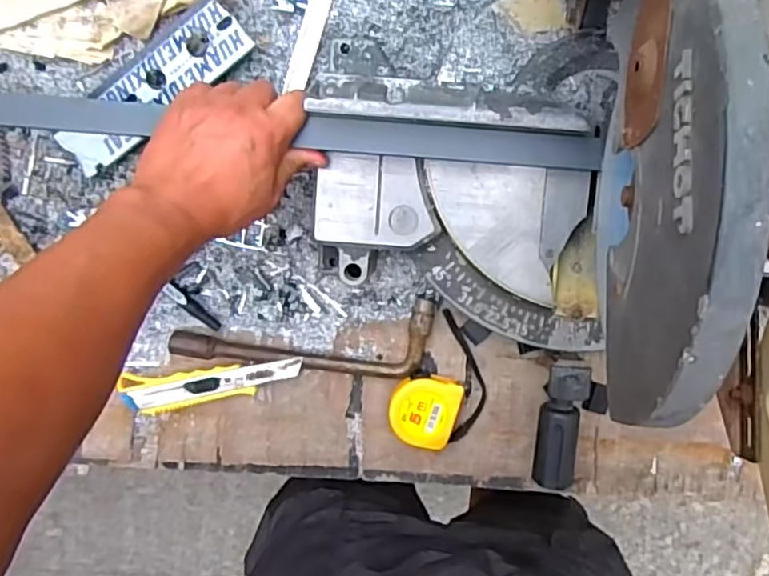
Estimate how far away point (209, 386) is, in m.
0.62
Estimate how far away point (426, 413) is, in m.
0.61
